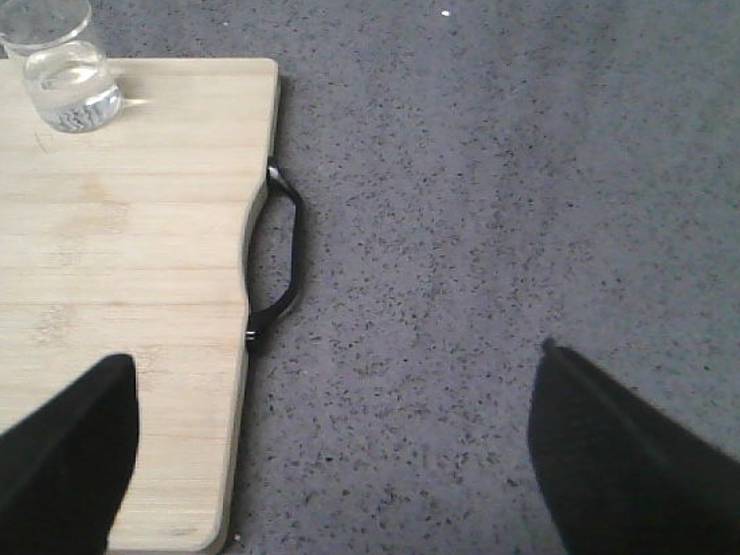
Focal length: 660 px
left or right for the black metal handle located at [263, 319] left
How far in the gripper's pointing direction does the black metal handle located at [263, 319] lie beyond the fingertips, in inches? 6.4
